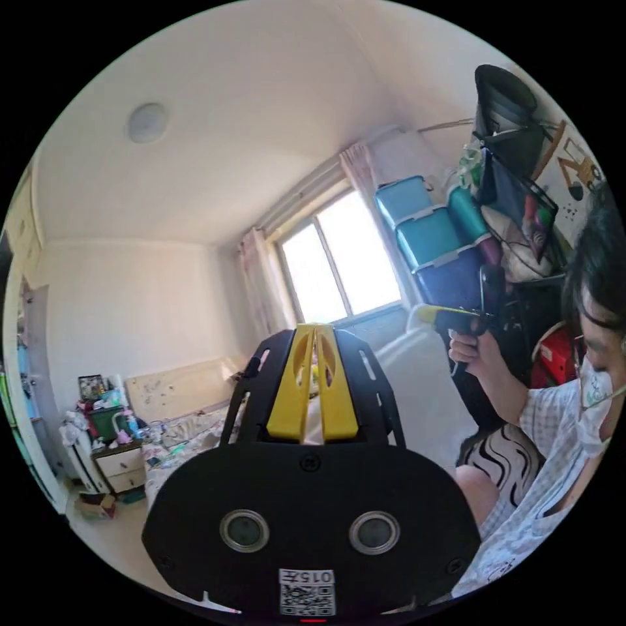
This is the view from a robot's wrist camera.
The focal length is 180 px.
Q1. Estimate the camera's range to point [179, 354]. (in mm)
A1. 2138 millimeters

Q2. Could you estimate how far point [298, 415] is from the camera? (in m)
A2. 0.066 meters

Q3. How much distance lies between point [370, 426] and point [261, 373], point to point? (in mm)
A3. 53 millimeters

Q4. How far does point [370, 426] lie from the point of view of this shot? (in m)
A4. 0.061 meters

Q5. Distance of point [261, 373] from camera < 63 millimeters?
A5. no

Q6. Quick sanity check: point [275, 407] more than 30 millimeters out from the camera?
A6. yes

